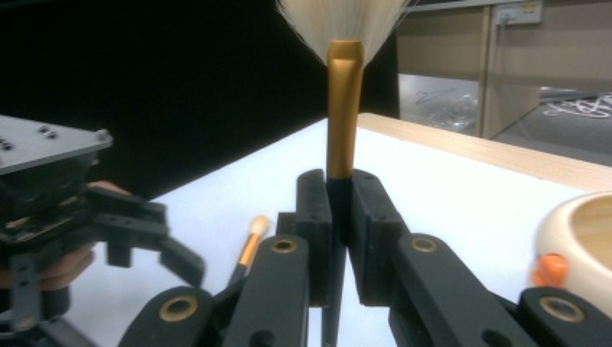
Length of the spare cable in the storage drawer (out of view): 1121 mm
> Along the viewing direction, how far away is the brush located at (344, 109)? Report lengths in mm. Tell me briefly.
Approximately 81 millimeters.
> Hey, which is nearer the camera, the point at (393, 151) or the point at (270, 101)? Answer in a sentence.
The point at (393, 151) is nearer.
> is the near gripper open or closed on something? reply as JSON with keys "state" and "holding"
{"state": "closed", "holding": "brush"}
> Find the depth of the point at (137, 120). Report lengths in mm. Answer in a sentence.
It's 754 millimeters away.
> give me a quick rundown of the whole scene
A black gripper is holding a brush with pale bristles, a gold ferrule and a dark handle over a white tabletop with a wooden edge. A smaller brush lies on the table, a cream round container with an orange bit on it is at the right, and another mechanical gripper is at the left. Behind the table there's a black backdrop on one side and an office-like area with cables on the floor on the other.
> How far away from the viewer does the point at (295, 78) sit? Report lengths in mm. Answer in a sentence.
Its depth is about 1055 millimeters.
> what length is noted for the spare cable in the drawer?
1121 mm
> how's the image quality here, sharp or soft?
It's a bit soft and grainy, but the main objects are still readable.
